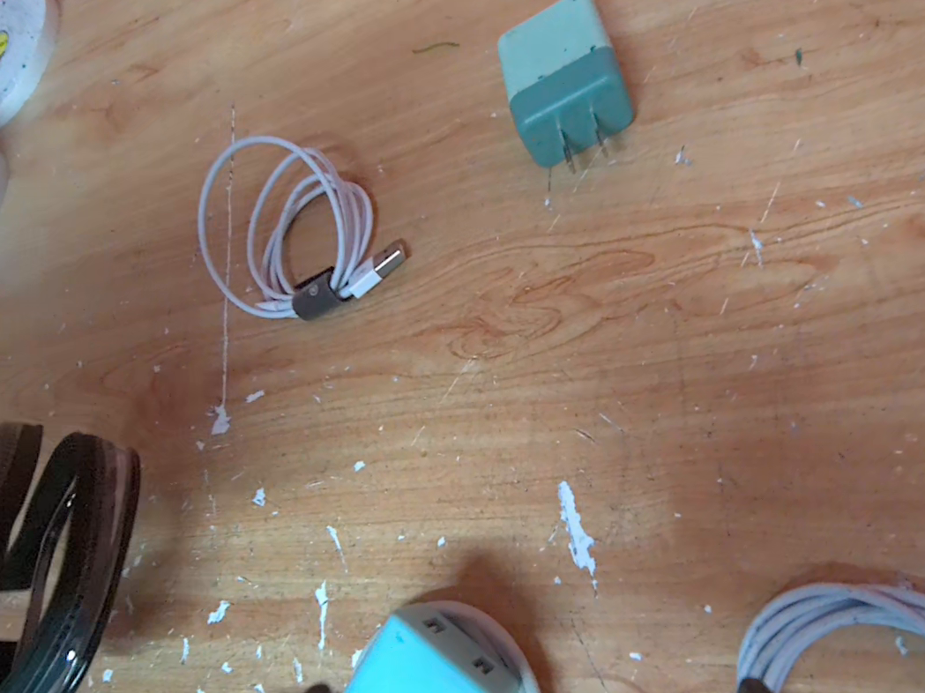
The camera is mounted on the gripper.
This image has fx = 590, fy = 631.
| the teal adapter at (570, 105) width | 40mm |
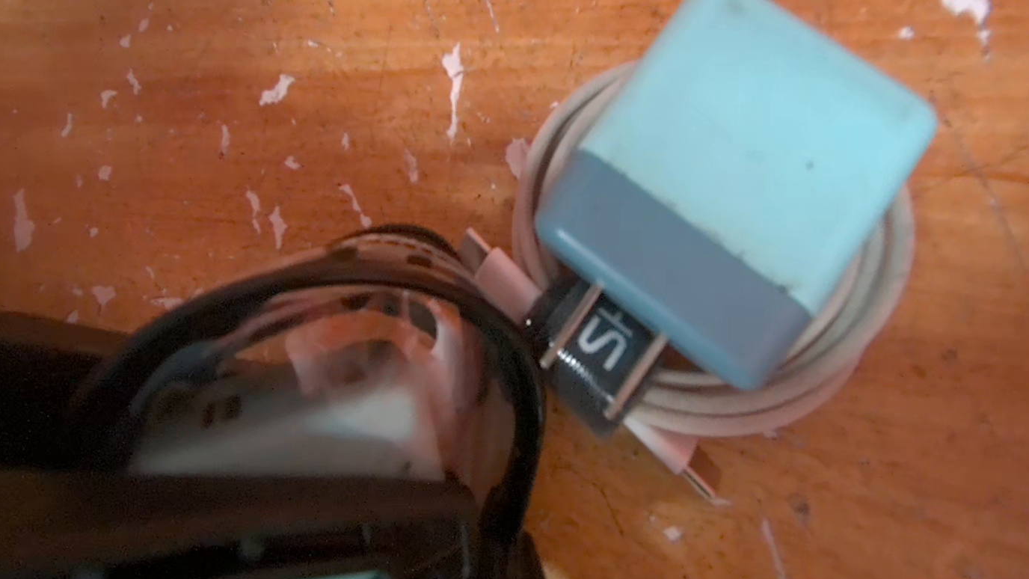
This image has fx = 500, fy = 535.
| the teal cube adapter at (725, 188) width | 39mm |
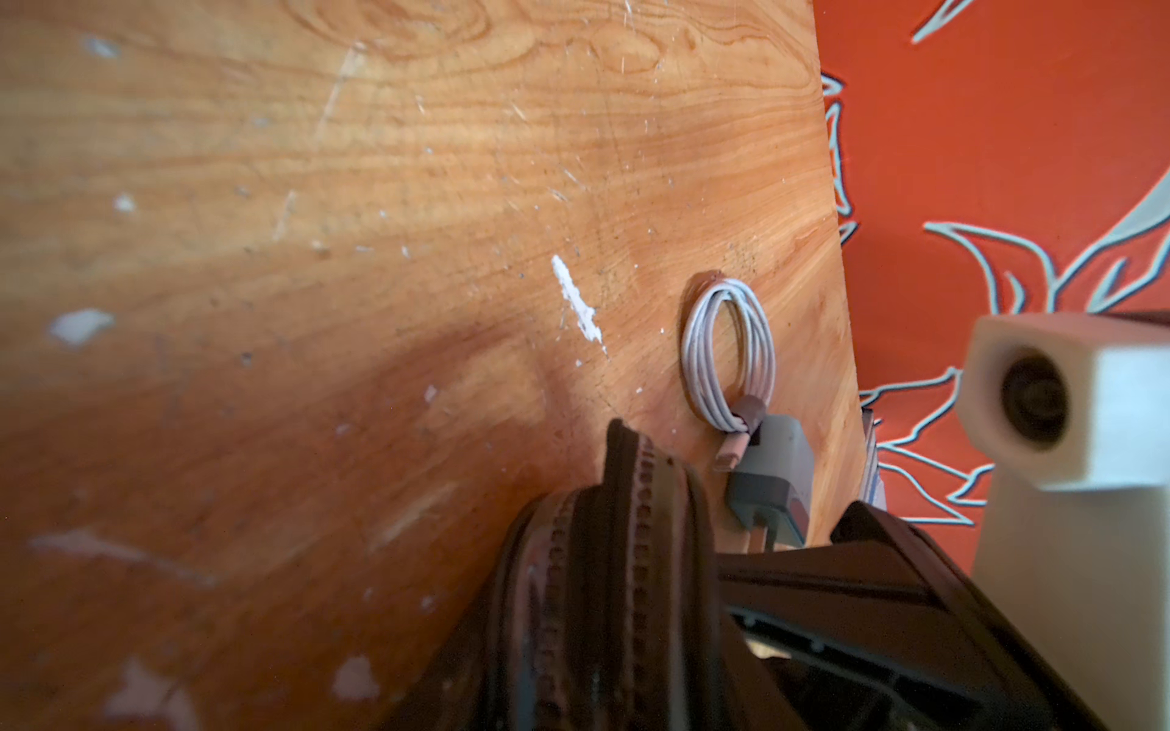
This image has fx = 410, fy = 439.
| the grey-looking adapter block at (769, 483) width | 37mm |
